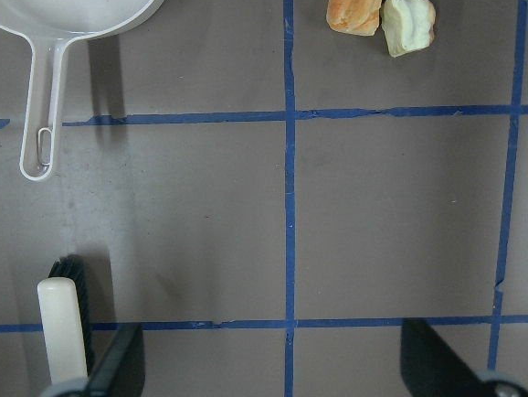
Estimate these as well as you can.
Could you tell me the side and height adjustment to line the gripper up with the stiff white plastic dustpan? In millimeters, please. No need to be exact. Return JSON. Positive means right and up.
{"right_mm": -200, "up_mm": 205}
how far ahead along the gripper direction is the stiff white plastic dustpan
In millimeters, please. No need to be exact. Return JSON.
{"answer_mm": 300}
